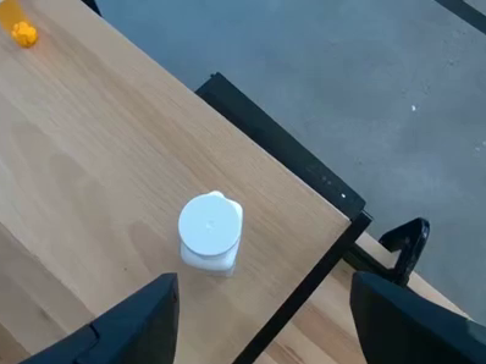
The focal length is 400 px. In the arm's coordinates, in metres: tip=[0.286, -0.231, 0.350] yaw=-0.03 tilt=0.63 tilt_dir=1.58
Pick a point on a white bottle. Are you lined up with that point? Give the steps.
White bottle: pixel (209, 232)
Where the gripper would land, going straight down: (255, 315)
Offset right in the image ≈ -0.029 m
Offset up in the image ≈ 0.047 m
Image right, in the arm's axes = (cos(yaw), sin(yaw)) = (cos(-0.03), sin(-0.03)) = (1.000, -0.030)
Image up, in the arm's axes = (-sin(yaw), cos(yaw)) = (0.030, 1.000)
Move = offset right × image right + offset up × image up = -0.029 × (1.000, -0.030) + 0.047 × (0.030, 1.000) = (-0.028, 0.048) m
New position = tip + move = (0.286, -0.231) + (-0.028, 0.048) = (0.258, -0.183) m
Length of the move = √((-0.028)² + 0.048²) = 0.056 m
Lined up (within 0.02 m)? 0.056 ≥ 0.02, so no
